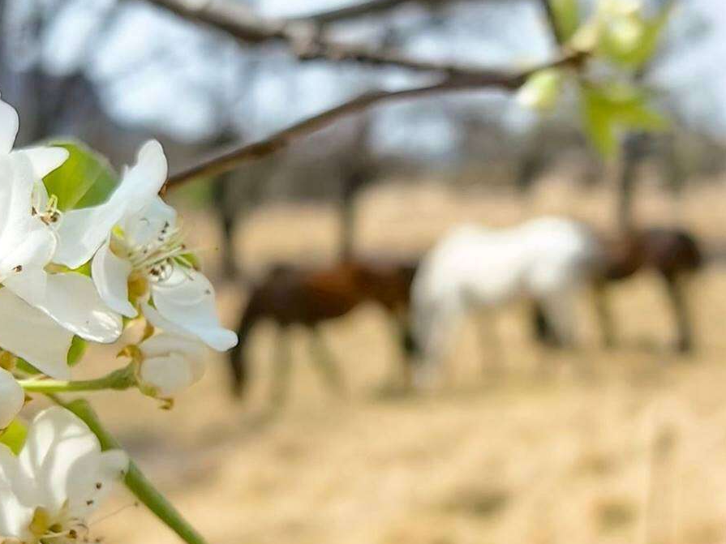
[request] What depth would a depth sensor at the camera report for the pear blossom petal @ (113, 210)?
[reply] 6.4 in
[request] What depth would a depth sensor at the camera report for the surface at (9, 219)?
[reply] 6.3 in
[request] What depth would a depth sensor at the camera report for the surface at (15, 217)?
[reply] 6.2 in
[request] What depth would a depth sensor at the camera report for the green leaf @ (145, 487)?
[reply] 6.6 in
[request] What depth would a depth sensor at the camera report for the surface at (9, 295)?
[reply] 6.3 in
